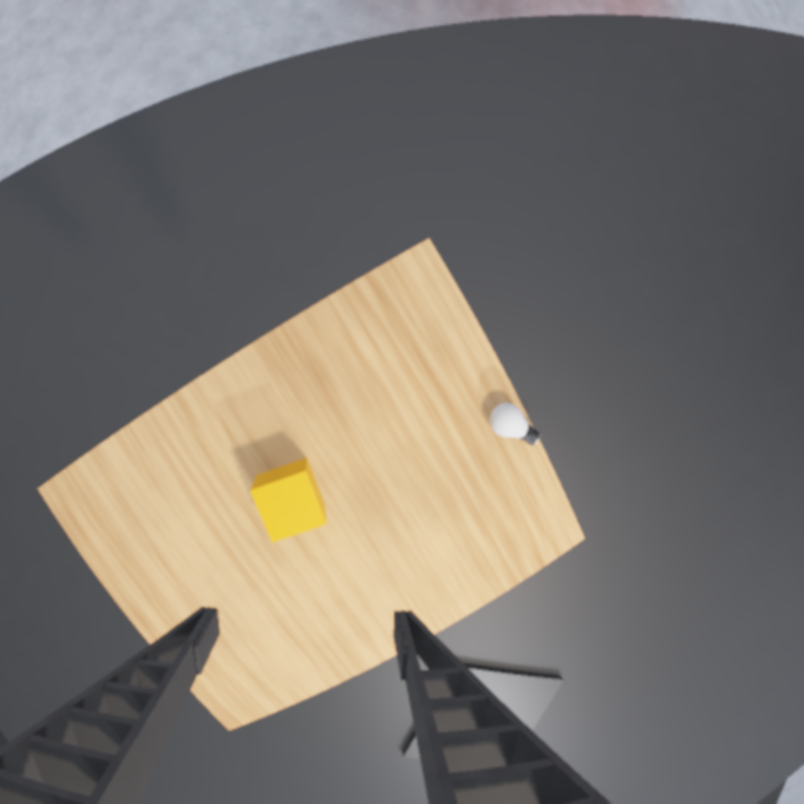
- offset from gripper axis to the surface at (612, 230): right: 20.8 centimeters; up: 17.3 centimeters
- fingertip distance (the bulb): 22.8 centimeters
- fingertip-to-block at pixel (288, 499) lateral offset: left: 2.3 centimeters
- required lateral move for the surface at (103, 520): left
